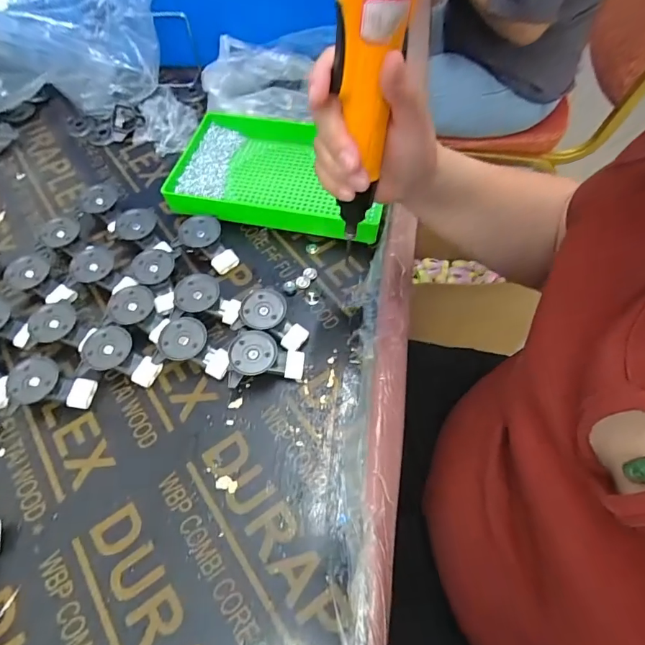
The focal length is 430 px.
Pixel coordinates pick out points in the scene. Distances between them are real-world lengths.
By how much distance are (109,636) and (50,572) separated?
0.219ft

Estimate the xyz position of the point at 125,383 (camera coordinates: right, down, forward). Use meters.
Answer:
(-0.183, 0.057, 0.404)

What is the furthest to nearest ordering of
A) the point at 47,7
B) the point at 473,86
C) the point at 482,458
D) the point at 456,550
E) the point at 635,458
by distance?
the point at 473,86, the point at 47,7, the point at 456,550, the point at 482,458, the point at 635,458

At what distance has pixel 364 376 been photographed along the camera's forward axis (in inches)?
15.69

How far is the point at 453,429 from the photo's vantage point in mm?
392

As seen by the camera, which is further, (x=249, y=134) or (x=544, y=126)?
(x=544, y=126)

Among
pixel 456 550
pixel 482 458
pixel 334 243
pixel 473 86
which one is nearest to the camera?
pixel 482 458

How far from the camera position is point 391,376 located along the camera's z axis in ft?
1.293

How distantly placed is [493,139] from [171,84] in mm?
723

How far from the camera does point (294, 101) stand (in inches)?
21.03

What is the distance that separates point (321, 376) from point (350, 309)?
0.260ft

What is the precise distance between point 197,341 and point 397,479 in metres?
0.210

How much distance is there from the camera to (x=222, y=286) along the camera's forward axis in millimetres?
455

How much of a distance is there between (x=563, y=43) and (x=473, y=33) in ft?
0.702

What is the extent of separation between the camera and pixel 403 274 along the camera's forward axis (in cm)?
45.3

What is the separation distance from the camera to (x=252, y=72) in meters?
0.600

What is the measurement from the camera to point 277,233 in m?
0.492

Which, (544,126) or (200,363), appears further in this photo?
(544,126)

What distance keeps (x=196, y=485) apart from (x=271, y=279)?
0.214 m

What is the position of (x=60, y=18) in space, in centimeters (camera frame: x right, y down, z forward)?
(-34.3, -39.8, 56.8)

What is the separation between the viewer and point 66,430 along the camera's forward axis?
382 millimetres

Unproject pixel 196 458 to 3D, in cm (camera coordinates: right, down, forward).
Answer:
(-10.7, 11.5, 36.8)

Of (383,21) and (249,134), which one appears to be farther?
(249,134)
